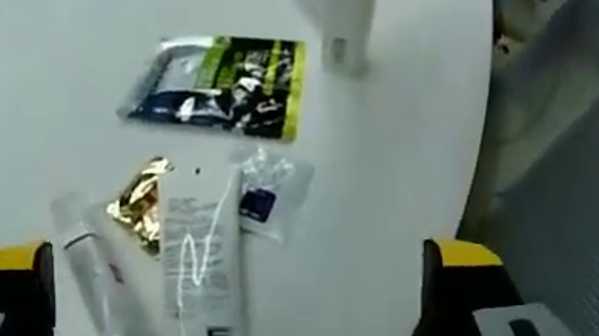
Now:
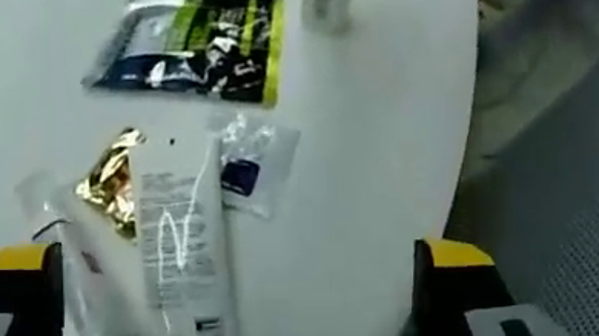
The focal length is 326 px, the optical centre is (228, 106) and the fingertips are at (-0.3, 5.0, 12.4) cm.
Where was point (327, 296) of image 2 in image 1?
[333, 315]
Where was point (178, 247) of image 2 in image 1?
[196, 263]
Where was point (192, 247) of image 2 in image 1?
[209, 264]
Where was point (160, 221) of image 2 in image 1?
[182, 240]
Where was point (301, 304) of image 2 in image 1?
[307, 321]
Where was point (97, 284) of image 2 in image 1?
[120, 293]
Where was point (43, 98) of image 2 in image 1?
[78, 125]
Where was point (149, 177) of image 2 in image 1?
[175, 201]
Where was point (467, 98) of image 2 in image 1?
[476, 132]
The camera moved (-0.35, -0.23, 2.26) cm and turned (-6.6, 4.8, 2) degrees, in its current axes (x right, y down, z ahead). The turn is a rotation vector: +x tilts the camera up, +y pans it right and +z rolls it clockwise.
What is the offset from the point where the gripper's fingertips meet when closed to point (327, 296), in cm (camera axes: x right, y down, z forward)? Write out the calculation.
In image 1: (333, 315)
Lens distortion: too large to triangulate
Estimated depth ≈ 16.0 cm
Right of the camera ≈ 5.8 cm
Down from the camera ≈ 11.0 cm
From the fingertips = (right, down, depth) − fingertips = (5.8, 11.0, 16.0) − (-0.3, 5.0, 12.4) = (6.1, 6.0, 3.6) cm
If I closed now, would that point be between the fingertips? no
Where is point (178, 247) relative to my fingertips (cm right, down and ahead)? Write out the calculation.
In image 1: (196, 263)
Lens distortion: too large to triangulate
Estimated depth ≈ 16.0 cm
Right of the camera ≈ -2.6 cm
Down from the camera ≈ 7.5 cm
From the fingertips = (right, down, depth) − fingertips = (-2.6, 7.5, 16.0) − (-0.3, 5.0, 12.4) = (-2.3, 2.5, 3.6) cm
If I closed now, would that point be between the fingertips? no
